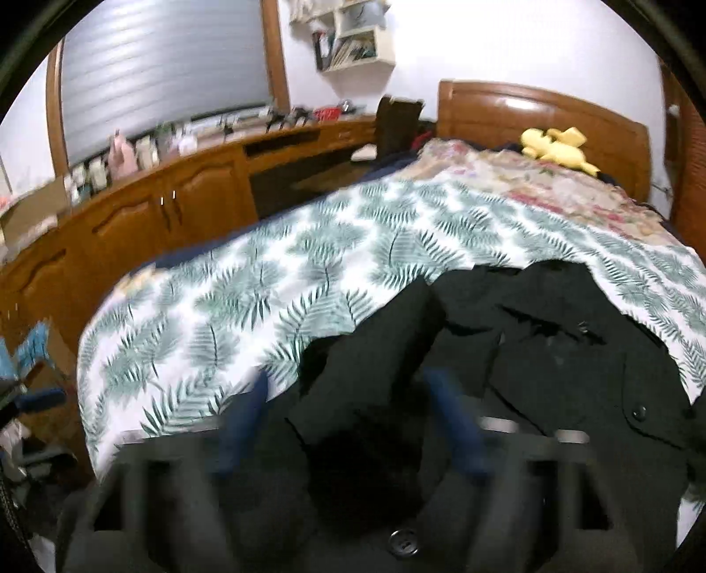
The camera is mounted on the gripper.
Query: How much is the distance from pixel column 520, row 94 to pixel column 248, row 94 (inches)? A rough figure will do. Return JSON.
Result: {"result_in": 66}
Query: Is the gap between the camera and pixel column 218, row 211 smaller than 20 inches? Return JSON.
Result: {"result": false}
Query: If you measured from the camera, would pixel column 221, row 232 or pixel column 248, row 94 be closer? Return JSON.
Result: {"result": "pixel column 221, row 232"}
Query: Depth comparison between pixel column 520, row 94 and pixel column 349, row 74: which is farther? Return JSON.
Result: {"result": "pixel column 349, row 74"}
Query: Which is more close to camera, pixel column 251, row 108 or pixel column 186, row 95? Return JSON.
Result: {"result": "pixel column 186, row 95"}
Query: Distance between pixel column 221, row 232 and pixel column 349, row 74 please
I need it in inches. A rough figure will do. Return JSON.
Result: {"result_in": 62}
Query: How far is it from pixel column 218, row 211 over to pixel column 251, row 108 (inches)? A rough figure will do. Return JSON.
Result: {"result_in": 37}
